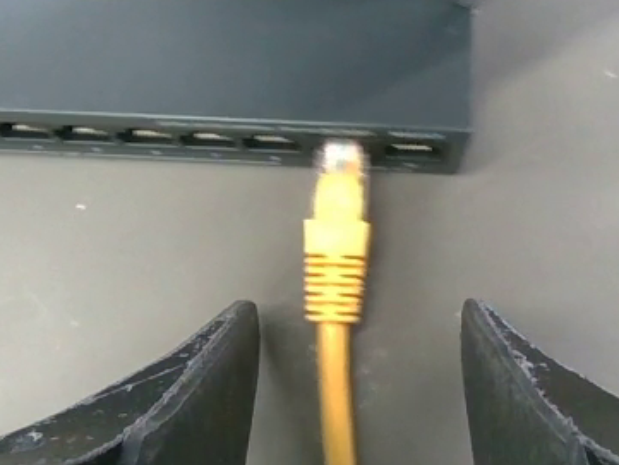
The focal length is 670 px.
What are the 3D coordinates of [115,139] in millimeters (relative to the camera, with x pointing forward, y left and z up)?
(167, 46, 22)

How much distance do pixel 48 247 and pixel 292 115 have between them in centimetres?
7.0

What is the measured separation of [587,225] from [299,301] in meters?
0.071

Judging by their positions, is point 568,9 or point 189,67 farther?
point 568,9

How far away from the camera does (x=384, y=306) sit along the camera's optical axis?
15.6 centimetres

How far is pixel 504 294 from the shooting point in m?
0.154

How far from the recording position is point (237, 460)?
0.124 metres

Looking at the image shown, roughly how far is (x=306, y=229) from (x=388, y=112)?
32 mm

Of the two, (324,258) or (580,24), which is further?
(580,24)

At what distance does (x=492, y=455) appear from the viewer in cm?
10.9

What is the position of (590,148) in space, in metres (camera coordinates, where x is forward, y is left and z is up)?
(0.162, -0.070, 0.021)

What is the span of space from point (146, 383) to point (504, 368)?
0.176 feet

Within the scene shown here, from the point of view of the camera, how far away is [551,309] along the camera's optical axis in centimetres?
15.2

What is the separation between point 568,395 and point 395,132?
0.073m

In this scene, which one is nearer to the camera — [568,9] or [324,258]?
[324,258]

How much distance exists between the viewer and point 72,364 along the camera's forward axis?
0.161 meters

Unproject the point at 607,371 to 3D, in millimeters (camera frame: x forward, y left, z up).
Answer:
(146, -68, -32)

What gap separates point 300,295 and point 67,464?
0.097 meters

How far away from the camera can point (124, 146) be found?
171 mm

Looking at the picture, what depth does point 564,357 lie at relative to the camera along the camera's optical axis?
0.148 meters

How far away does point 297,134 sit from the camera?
5.92 inches
